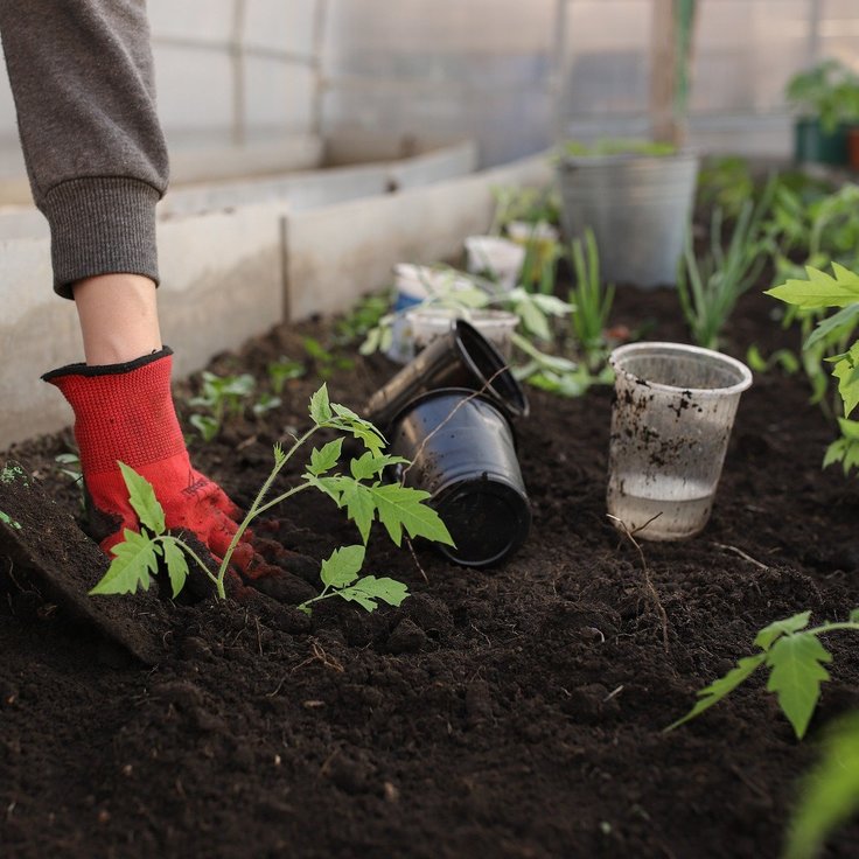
1. How far is the red gardening glove from where the picture was taken? Round it. Write numbers in words.
eighty-five centimetres
2. Find the distance between the small seedling sprout seen at column 315, row 475 and the camera. Round it. Write numbers in words.
seventy-six centimetres
3. Depth to the clear plastic cup seen at column 670, row 435, please. Round it. Write numbers in words.
ninety-one centimetres
4. What is the direct line distance between the black plastic plant pot seen at column 465, row 473 and the small seedling sprout seen at column 315, row 475? Round it. Write numbers in words.
thirteen centimetres
5. What is the depth value of the black plastic plant pot seen at column 465, row 473? Round it. Write numbers in words.
eighty-six centimetres
6. What distance is the spot at column 128, row 624 from the camera at? Round it. Write numbers in words.
seventy-seven centimetres
7. Is the camera more than 56 centimetres away from the spot at column 56, row 529? True or false?
true
